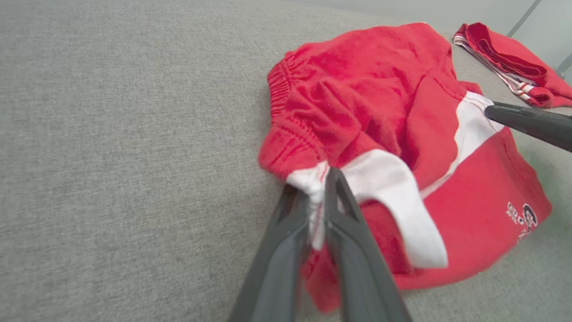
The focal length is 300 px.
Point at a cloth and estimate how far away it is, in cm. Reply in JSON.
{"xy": [529, 77], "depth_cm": 40.8}
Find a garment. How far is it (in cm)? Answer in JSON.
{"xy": [376, 115], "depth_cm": 18.0}
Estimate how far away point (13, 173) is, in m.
0.131
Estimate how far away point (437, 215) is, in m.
0.175
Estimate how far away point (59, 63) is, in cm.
18.2
